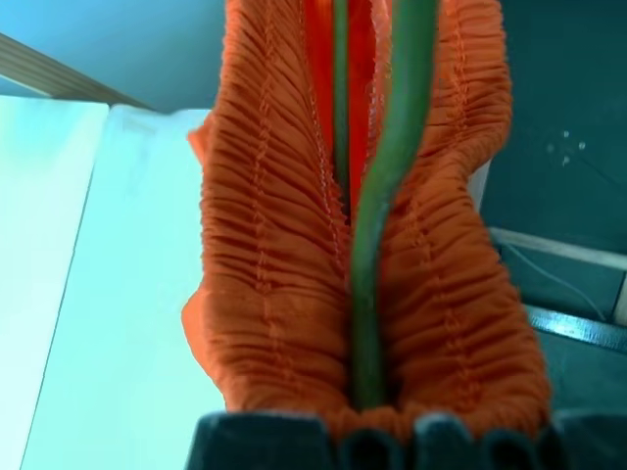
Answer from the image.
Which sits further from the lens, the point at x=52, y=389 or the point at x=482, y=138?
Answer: point at x=52, y=389
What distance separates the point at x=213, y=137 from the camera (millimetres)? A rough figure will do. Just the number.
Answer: 104
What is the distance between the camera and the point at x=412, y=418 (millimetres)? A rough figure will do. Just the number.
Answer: 68
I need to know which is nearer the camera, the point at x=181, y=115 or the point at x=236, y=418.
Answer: point at x=236, y=418
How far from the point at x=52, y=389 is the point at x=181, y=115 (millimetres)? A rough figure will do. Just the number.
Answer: 339
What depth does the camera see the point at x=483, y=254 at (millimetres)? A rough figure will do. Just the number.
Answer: 90
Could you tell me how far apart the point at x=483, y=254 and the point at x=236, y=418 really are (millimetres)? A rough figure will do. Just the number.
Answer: 66
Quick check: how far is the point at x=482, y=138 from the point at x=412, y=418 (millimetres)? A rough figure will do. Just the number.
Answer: 78
